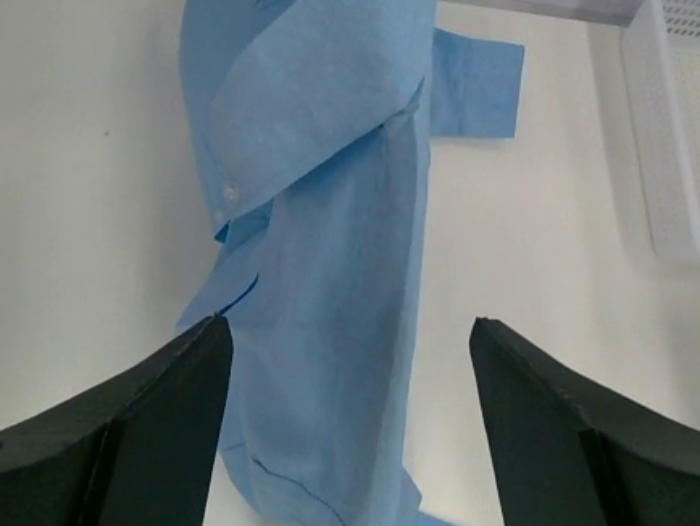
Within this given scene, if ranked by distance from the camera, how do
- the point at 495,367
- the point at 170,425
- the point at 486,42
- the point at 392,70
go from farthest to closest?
the point at 486,42 > the point at 392,70 > the point at 495,367 > the point at 170,425

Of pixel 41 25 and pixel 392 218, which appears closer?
pixel 392 218

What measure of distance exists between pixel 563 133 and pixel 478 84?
0.406ft

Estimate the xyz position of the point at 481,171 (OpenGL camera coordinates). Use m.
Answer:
(0.139, 0.096, -0.659)

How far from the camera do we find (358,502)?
19.7cm

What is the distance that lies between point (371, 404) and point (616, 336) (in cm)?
53.4

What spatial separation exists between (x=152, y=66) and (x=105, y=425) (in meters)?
0.584

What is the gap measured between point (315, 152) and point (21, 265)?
421 millimetres

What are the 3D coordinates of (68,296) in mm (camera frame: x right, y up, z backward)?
(-241, -28, -541)

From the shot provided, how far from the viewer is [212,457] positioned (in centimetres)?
13.3

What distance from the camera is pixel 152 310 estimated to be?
554mm

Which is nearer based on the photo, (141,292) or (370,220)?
(370,220)

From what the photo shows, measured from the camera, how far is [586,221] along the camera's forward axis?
26.60 inches

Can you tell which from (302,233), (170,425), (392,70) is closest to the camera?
(170,425)

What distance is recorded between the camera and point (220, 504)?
52.9 cm

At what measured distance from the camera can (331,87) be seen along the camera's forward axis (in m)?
0.195

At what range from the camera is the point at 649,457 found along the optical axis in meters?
0.069

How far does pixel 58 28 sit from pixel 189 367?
592 millimetres

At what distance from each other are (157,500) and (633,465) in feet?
0.225

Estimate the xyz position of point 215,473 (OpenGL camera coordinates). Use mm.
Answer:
(-113, -177, -534)

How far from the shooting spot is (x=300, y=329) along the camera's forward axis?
22.1 centimetres

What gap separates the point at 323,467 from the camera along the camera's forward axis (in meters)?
0.215

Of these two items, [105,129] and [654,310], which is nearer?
[105,129]
